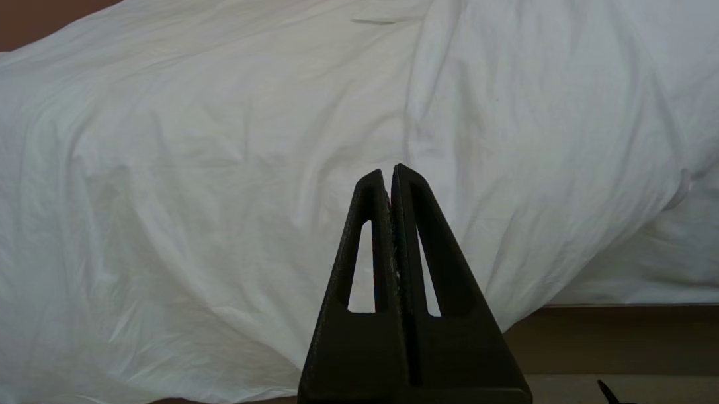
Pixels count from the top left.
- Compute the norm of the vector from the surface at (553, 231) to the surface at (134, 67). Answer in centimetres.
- Approx. 56 cm
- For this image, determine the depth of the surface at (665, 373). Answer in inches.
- Approx. 29 in
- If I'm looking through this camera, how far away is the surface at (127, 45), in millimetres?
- Approx. 677 mm
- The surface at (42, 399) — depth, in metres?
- Approx. 0.62 m
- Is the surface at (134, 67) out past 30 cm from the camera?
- Yes
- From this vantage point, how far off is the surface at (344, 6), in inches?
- Approx. 27 in
